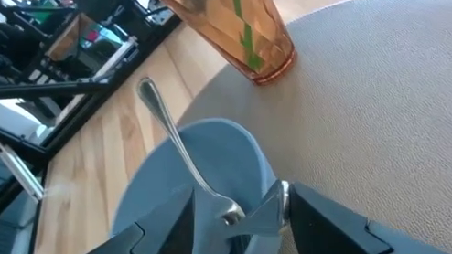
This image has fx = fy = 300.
**If the end effector travels 11 inches straight along where it's pointed, does it stop short of the blue bowl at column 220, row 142?**
no

**Horizontally speaking, is the blue bowl right of the tool tip?**
no

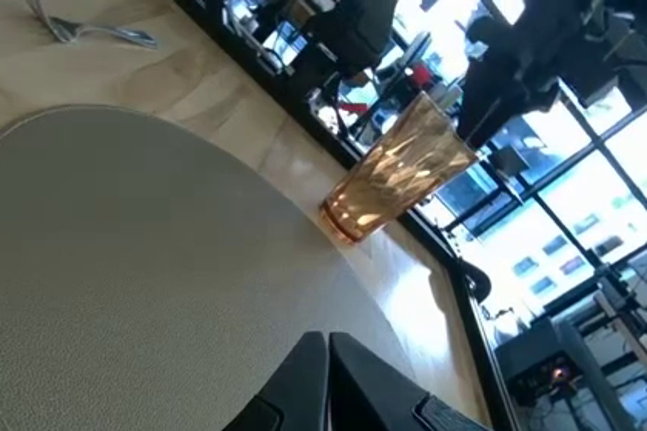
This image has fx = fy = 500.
**If the end effector travels 8.4 inches straight along where it's pointed, does it stop short of the amber cup?**
yes

**Horizontally speaking, is the amber cup right of the tool tip?**
yes

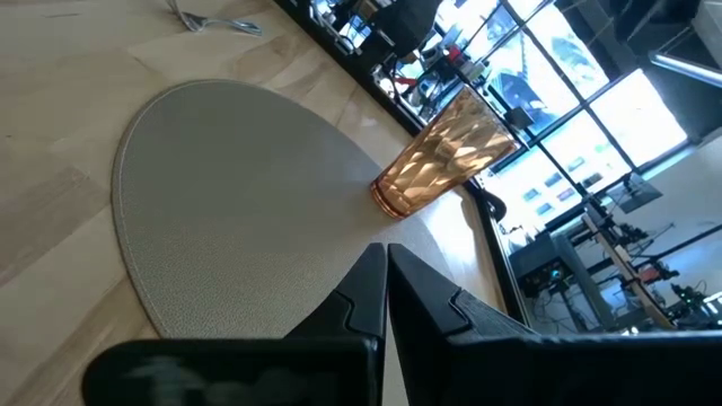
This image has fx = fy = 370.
**If the end effector travels 6 inches straight along where it's pointed, does it stop short of the silver utensil?**
yes

**Horizontally speaking, is the silver utensil right of the tool tip?**
no

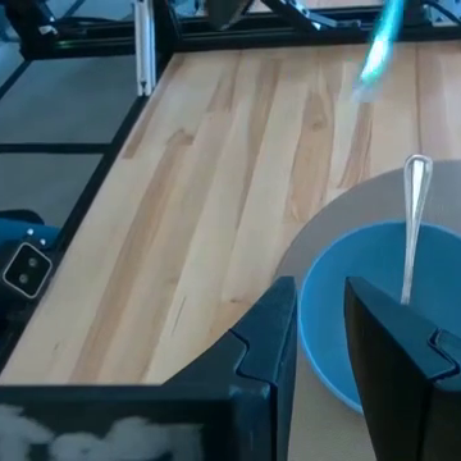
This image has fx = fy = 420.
**If the end effector travels 20 inches straight along where it's pointed, does it stop short of the silver spoon at column 420, row 164?**
no

**Horizontally speaking, is the silver spoon at column 420, row 164 right of the tool tip?**
yes

